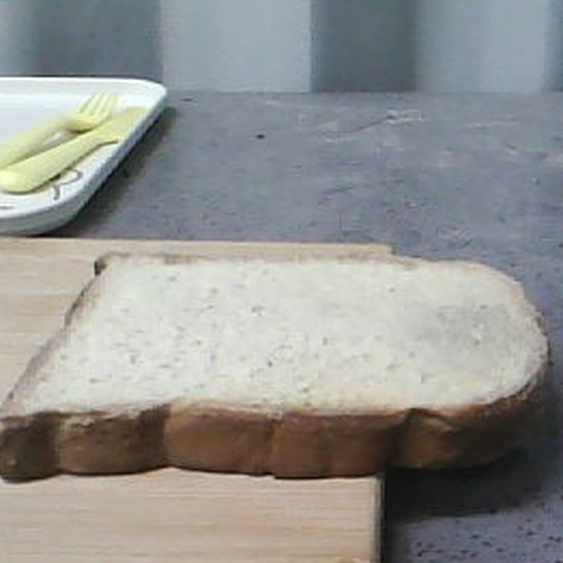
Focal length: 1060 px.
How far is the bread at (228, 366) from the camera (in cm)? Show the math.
Real span ≈ 13.6 cm
Opposite edges: (26, 368), (548, 363)
Apparent span = √((548 - 26)² + (368 - 363)²) = 522 px
Distance from the camera = focal length × real span / apparent span = 1060 × 13.6 / 522 = 27.6 cm
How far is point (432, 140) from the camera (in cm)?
60.7
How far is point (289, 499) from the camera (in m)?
0.253
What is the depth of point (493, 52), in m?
0.728
